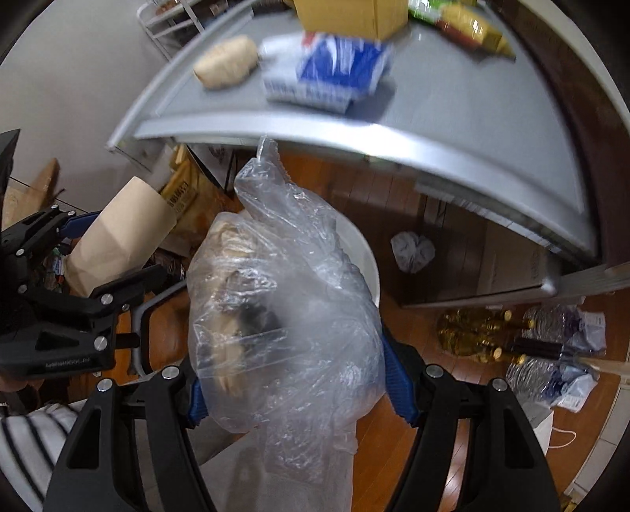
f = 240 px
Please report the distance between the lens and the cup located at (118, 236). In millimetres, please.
About 120 mm.
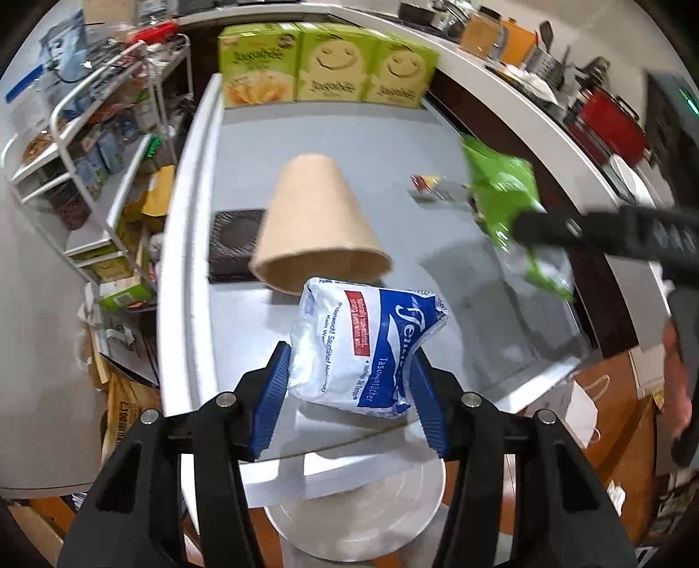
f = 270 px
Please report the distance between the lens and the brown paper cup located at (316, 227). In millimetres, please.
About 144 mm.
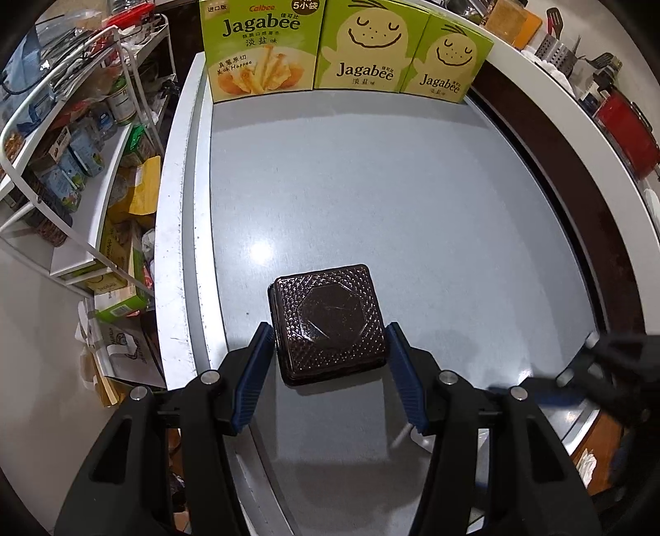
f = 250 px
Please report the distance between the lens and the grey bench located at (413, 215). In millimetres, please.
About 166 mm.
